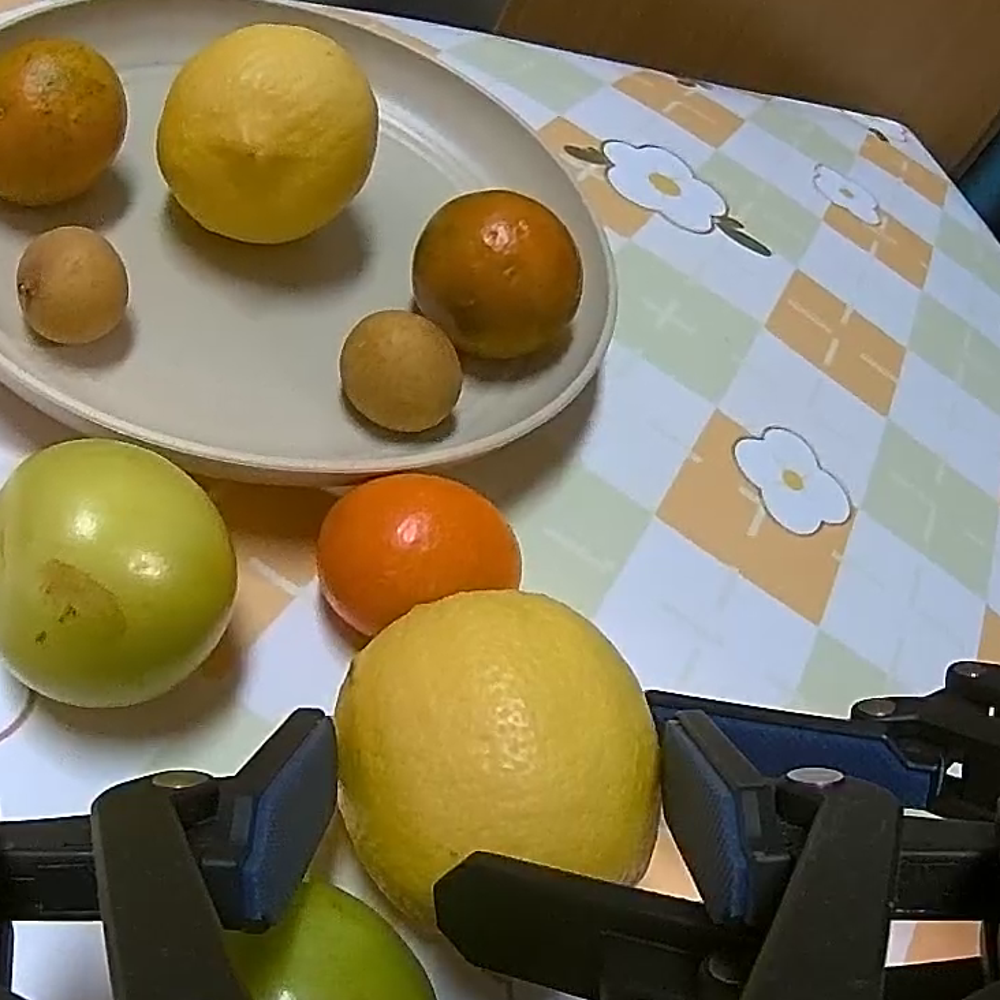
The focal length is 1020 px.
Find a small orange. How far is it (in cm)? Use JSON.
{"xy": [400, 538], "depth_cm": 19.5}
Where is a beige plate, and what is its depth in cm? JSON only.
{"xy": [219, 366], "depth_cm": 23.6}
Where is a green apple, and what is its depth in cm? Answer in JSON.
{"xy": [105, 551], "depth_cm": 15.5}
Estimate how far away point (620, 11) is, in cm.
57.7
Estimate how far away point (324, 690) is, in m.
0.20
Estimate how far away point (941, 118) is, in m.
0.58
